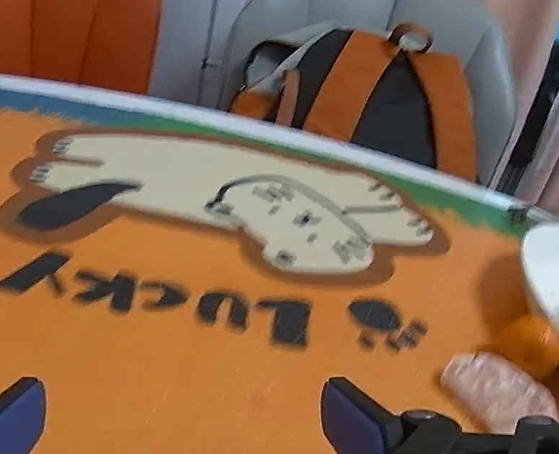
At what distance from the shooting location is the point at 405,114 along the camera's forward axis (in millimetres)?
741

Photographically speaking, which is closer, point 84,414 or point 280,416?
point 84,414

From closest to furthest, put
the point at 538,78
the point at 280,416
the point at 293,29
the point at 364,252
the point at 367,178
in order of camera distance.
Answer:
the point at 280,416 < the point at 364,252 < the point at 367,178 < the point at 293,29 < the point at 538,78

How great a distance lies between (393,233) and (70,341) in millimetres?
262

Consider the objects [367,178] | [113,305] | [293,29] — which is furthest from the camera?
[293,29]

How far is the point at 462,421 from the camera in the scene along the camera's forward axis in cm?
27.9

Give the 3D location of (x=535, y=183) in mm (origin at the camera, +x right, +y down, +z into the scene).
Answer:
(870, -152, 1667)

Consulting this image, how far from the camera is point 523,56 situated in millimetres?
1463

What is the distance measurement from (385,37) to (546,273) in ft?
1.712

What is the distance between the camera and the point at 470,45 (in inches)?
31.89

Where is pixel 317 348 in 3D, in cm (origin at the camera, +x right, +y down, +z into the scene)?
(2.2, 6.8, 29.9)

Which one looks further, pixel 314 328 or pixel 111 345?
pixel 314 328

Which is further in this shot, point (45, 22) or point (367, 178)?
point (45, 22)

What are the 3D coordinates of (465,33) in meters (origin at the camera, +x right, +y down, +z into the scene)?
(0.316, -0.317, 0.814)

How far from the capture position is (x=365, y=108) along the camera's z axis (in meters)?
0.733

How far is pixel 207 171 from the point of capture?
1.395ft

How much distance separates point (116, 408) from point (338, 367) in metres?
0.124

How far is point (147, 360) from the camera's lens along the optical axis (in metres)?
0.260

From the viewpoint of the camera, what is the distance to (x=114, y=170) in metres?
0.393

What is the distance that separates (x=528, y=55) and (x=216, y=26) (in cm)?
99.2

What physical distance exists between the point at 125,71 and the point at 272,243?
0.693 meters

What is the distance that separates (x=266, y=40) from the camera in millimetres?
787

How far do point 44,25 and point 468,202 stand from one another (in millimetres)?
801
